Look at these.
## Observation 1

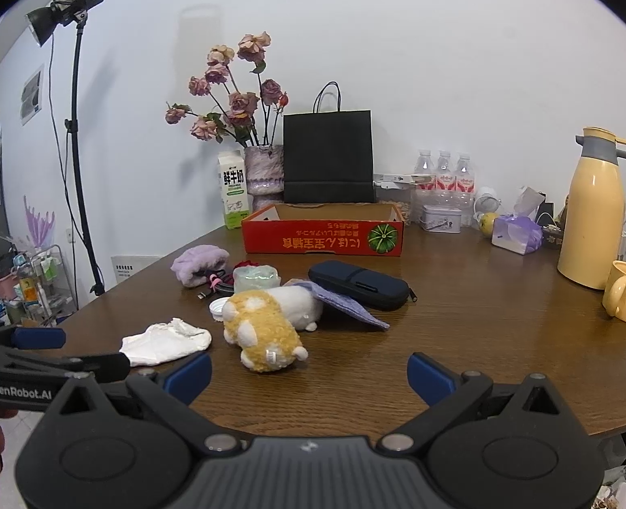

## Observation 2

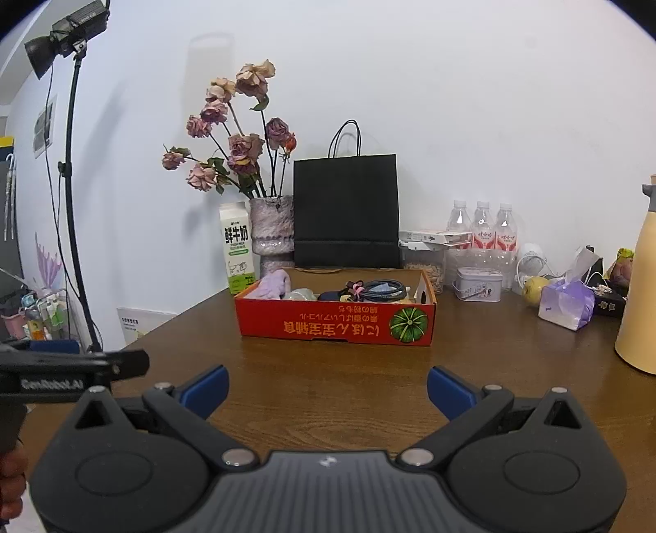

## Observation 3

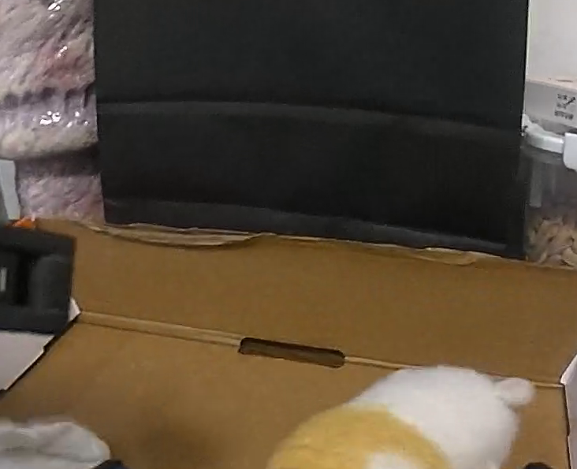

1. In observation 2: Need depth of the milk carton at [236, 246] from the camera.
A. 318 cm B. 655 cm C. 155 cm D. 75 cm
D
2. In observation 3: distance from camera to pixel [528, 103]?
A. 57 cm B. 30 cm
B
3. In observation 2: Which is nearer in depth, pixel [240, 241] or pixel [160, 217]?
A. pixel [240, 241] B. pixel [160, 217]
A
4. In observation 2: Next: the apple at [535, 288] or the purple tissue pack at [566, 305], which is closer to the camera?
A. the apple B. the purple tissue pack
B
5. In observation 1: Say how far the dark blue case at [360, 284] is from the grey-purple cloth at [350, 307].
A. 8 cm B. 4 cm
A
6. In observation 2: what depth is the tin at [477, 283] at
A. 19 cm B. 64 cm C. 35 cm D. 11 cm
B
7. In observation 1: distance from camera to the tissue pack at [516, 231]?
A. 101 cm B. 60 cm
B
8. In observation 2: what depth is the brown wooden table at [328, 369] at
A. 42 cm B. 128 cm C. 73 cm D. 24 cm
A
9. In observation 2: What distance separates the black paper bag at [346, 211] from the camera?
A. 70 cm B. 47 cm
A
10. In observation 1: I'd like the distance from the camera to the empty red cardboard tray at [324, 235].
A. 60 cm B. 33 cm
A
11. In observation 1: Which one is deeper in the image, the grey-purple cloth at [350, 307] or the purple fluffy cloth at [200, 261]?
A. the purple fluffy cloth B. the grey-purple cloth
A
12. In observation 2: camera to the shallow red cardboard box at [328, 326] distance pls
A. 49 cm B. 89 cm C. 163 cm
A
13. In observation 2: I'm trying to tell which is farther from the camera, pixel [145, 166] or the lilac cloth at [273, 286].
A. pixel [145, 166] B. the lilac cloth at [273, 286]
A
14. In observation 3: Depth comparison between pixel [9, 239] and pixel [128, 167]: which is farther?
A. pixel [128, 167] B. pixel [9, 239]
A
